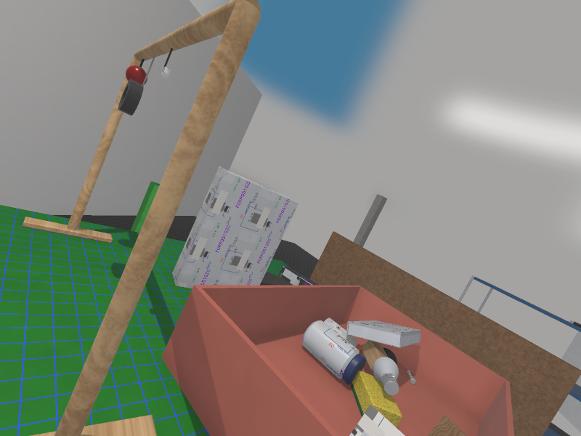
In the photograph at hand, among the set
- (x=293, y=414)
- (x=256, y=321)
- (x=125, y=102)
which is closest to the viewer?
(x=293, y=414)

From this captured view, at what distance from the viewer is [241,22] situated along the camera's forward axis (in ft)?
0.686

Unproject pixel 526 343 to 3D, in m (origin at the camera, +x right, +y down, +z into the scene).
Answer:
(0.683, 0.362, 0.834)

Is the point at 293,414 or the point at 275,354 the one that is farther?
the point at 275,354

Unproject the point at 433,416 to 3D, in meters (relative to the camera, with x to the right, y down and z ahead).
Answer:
(0.293, 0.408, 0.594)

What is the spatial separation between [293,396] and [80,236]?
0.605 meters

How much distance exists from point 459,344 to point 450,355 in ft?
0.958

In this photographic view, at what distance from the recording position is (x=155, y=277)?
24.65 inches

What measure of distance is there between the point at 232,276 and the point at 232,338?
349mm

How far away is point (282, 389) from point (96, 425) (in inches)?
7.26

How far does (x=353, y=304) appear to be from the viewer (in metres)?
0.875

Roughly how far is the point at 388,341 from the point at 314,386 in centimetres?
19.4

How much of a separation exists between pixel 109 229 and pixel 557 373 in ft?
4.117

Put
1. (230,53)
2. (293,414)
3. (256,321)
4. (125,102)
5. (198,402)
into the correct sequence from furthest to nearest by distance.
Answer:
(256,321), (125,102), (198,402), (293,414), (230,53)

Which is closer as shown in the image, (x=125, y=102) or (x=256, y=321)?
(x=125, y=102)

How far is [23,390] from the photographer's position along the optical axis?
0.294 metres

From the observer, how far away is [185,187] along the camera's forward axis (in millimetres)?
231

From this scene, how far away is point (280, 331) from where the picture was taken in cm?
62.8

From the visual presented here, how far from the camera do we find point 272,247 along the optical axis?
2.354ft

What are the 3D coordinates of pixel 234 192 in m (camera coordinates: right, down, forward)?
(-0.122, -0.056, 0.625)

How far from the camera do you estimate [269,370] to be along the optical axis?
309 mm

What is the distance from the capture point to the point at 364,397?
505mm

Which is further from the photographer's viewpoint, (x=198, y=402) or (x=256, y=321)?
(x=256, y=321)
